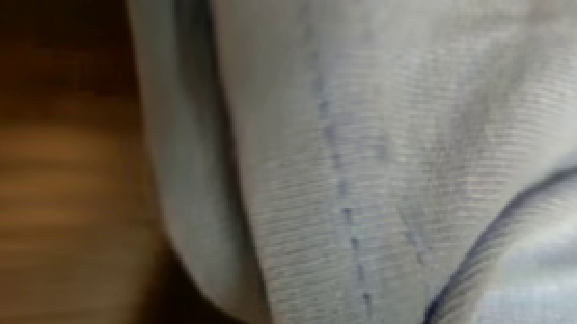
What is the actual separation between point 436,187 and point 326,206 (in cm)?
2.8

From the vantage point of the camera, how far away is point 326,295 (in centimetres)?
8.4

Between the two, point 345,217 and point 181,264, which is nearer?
point 345,217

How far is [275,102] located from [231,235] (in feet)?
0.081

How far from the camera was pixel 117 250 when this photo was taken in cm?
12.7

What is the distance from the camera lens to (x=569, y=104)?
0.391 ft

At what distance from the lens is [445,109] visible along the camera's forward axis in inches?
4.43

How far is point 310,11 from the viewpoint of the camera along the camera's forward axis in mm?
107

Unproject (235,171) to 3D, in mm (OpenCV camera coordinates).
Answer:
(-8, 1, 111)

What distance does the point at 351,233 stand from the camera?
0.089 metres

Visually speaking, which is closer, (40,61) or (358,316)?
(358,316)

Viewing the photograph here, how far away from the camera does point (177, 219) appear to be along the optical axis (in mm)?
123

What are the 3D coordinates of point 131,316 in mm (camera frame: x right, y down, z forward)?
(-28, 28, 133)

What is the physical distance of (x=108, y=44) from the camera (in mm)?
113

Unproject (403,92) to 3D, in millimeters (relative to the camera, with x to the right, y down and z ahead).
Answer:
(19, -12, 111)

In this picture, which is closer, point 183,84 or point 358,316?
point 358,316

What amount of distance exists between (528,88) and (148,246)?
0.074 m

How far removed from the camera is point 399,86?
110mm

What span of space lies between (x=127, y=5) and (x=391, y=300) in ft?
0.205

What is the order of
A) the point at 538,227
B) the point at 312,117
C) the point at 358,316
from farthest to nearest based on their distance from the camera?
the point at 538,227 > the point at 312,117 > the point at 358,316

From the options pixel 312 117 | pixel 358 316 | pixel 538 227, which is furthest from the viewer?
pixel 538 227

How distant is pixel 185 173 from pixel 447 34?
0.163 feet
